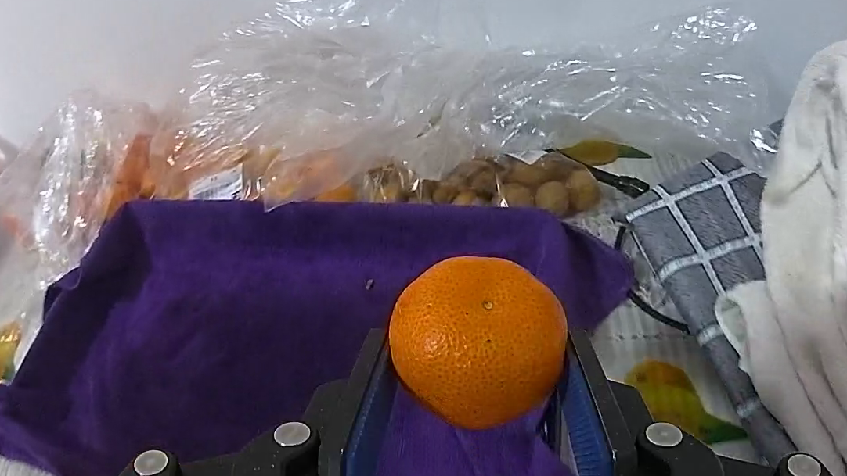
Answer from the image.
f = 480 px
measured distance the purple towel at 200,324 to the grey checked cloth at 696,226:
0.306 metres
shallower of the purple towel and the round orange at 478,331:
the round orange
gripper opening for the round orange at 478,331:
0.042 metres
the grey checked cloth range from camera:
0.255 metres
